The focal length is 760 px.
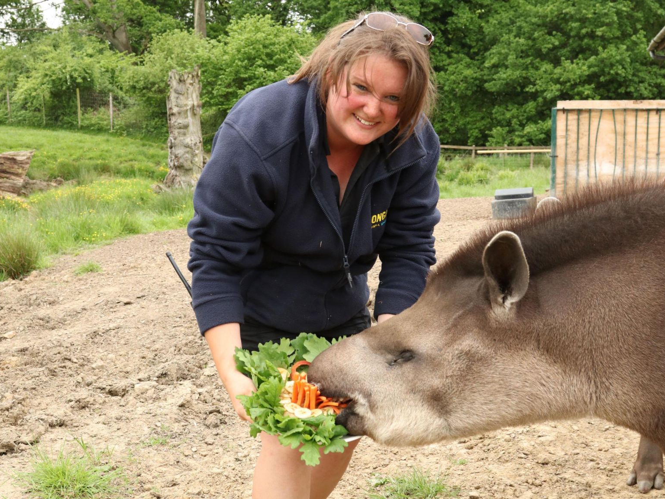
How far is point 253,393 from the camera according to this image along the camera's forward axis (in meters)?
2.38

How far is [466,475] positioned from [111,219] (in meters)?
8.27

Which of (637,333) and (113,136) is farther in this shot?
(113,136)

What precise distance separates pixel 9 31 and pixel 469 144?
810 inches

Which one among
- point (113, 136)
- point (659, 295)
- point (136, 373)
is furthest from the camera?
point (113, 136)

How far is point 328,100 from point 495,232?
726 mm

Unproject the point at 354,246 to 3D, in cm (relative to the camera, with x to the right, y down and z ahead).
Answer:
(8, -1, 288)

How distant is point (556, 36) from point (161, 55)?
14.8 metres

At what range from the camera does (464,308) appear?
254 cm

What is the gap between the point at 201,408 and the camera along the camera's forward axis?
4.62 m

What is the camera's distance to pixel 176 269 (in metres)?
3.26

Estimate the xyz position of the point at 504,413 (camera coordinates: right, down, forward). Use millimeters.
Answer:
(553, 528, 2488)

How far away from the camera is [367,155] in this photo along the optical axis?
2783mm

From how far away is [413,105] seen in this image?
8.45 feet

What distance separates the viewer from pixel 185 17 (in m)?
40.0

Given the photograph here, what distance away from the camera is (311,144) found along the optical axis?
258 centimetres

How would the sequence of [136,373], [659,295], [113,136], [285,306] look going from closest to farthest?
[659,295]
[285,306]
[136,373]
[113,136]

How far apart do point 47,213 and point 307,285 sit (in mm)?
9497

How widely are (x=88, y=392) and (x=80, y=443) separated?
0.91 meters

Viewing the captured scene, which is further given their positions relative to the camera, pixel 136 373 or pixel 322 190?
pixel 136 373

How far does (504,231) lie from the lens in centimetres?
229

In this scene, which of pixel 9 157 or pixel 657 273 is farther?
pixel 9 157

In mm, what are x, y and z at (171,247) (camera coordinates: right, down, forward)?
(-2064, -25, 9664)
